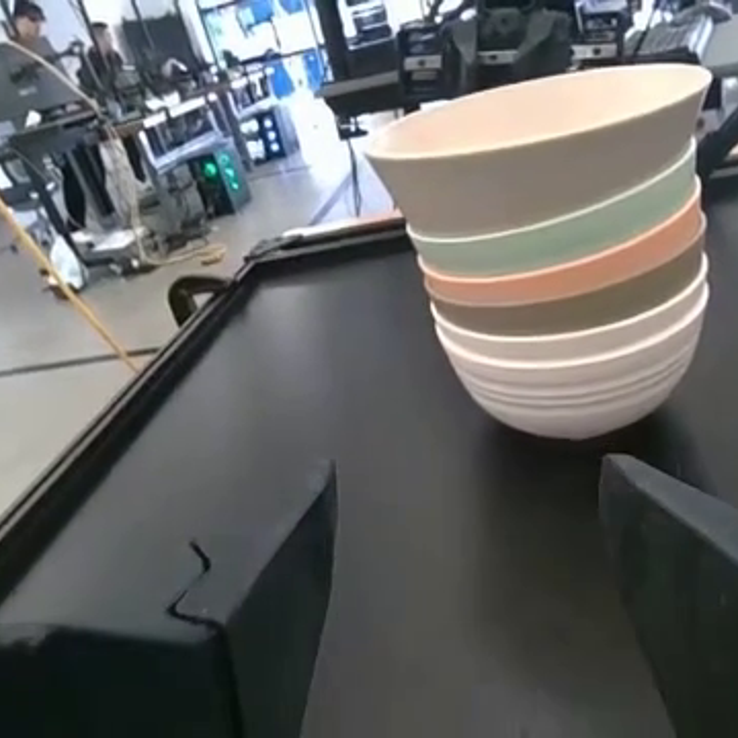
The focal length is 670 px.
The distance from the camera to the mint green bowl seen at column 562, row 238 is 0.30 m.
The mint green bowl is positioned to the gripper's right.
In the tool frame, the up-or-down offset from the tool line to the mint green bowl is 0.01 m up.
